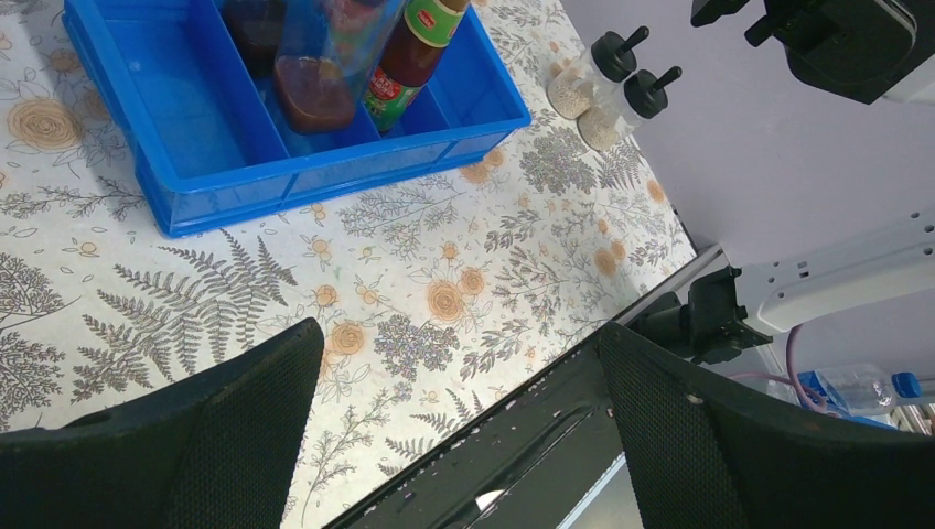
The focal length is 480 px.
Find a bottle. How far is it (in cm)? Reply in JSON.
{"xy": [599, 71], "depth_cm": 61.6}
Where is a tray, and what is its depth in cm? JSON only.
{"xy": [186, 131], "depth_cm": 37.0}
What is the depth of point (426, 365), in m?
0.42
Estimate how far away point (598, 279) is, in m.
0.60
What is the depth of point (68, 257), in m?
0.30
